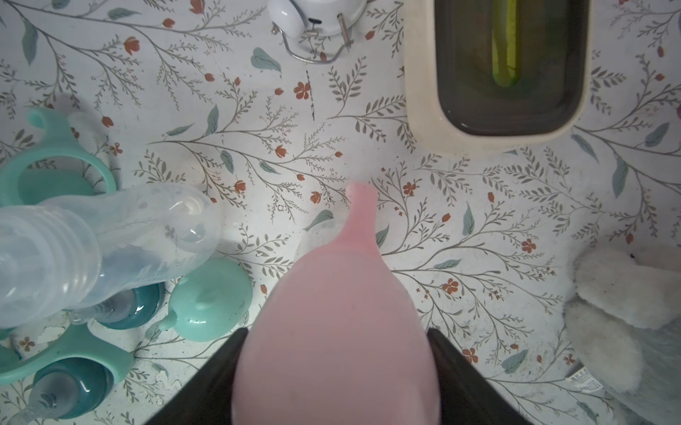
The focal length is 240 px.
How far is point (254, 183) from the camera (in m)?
0.245
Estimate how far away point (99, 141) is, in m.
0.241
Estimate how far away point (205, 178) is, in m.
0.244
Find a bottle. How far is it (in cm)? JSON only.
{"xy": [83, 248], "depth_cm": 11.6}
